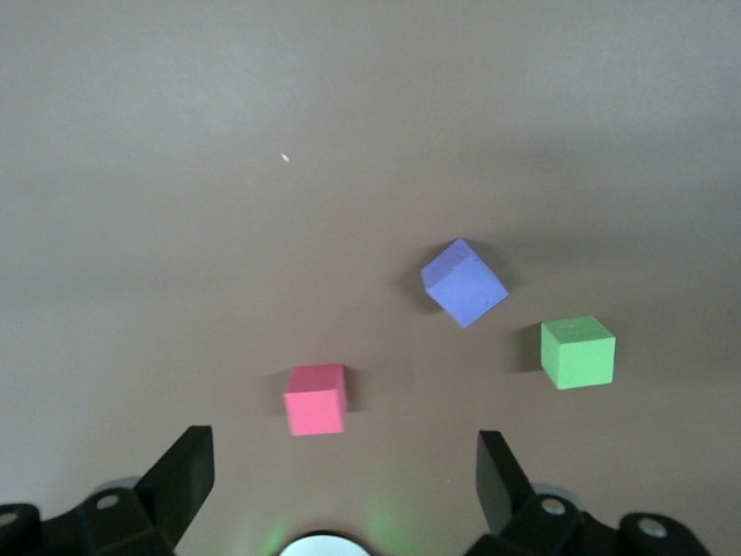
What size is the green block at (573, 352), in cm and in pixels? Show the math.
Physical span ≈ 8.0 cm
Edge pixels: (541, 352), (614, 352)
Apparent span = 614 − 541 = 73 px
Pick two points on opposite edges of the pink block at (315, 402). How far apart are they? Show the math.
Physical span ≈ 7.9 cm
Edge pixels: (312, 367), (318, 434)
Apparent span = √((318 − 312)² + (434 − 367)²) = 67 px
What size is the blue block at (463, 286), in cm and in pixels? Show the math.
Physical span ≈ 8.0 cm
Edge pixels: (437, 257), (486, 311)
Apparent span = √((486 − 437)² + (311 − 257)²) = 73 px
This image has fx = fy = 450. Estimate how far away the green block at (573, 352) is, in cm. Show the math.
Distance from the camera = focal length × physical span / apparent span = 450 × 8.0 / 73 = 49.3 cm
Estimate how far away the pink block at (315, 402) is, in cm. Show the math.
Distance from the camera = focal length × physical span / apparent span = 450 × 7.9 / 67 = 53.1 cm
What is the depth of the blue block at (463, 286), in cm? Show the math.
Distance from the camera = focal length × physical span / apparent span = 450 × 8.0 / 73 = 49.3 cm
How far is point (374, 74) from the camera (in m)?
0.447
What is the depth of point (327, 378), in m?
0.535
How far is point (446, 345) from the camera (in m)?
0.553
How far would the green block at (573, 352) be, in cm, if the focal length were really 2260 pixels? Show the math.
Distance from the camera = focal length × physical span / apparent span = 2260 × 8.0 / 73 = 247.7 cm
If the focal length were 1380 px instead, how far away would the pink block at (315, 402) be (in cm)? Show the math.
Distance from the camera = focal length × physical span / apparent span = 1380 × 7.9 / 67 = 162.7 cm
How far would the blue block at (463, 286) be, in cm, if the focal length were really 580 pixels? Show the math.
Distance from the camera = focal length × physical span / apparent span = 580 × 8.0 / 73 = 63.6 cm
